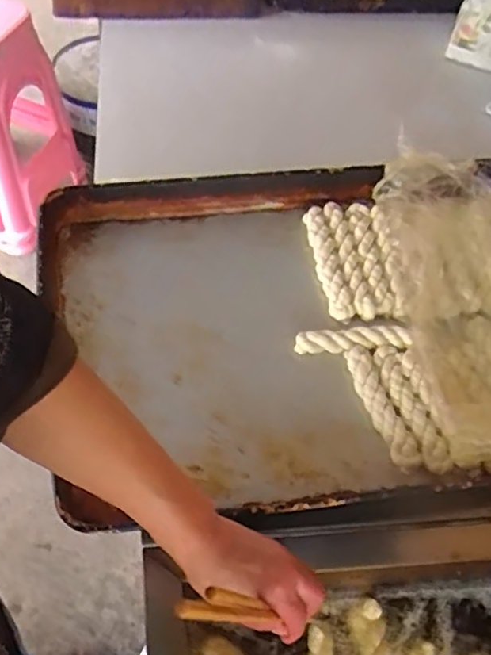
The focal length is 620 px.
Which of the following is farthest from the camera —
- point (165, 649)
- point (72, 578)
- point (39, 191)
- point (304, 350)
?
point (39, 191)

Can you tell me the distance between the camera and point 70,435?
1.319 feet

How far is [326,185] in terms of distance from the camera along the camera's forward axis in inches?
31.56

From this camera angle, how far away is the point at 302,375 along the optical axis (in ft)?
2.245

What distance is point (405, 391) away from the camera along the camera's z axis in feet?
2.164

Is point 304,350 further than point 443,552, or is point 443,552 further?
point 304,350

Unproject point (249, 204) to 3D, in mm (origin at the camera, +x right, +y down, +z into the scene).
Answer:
(-1, -138, 795)

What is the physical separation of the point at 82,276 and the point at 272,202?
24.7 cm

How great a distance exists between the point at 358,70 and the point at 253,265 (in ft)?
2.205

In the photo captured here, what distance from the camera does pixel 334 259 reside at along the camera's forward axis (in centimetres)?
75.8

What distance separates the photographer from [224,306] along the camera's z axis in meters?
0.732

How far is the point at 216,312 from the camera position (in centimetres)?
72.6

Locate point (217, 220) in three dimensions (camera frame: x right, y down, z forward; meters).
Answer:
(-0.039, -0.121, 0.798)

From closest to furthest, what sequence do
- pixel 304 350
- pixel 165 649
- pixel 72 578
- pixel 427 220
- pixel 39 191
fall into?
pixel 165 649 → pixel 304 350 → pixel 427 220 → pixel 72 578 → pixel 39 191

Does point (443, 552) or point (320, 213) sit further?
point (320, 213)

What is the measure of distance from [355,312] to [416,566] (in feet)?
0.927

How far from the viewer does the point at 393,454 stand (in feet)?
2.049

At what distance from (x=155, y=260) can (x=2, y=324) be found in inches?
16.68

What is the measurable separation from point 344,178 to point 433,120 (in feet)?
1.659

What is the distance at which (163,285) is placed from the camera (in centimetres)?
73.7

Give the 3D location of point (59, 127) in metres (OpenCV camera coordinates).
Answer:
(-0.557, -0.559, 1.919)

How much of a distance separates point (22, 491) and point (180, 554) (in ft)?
3.460
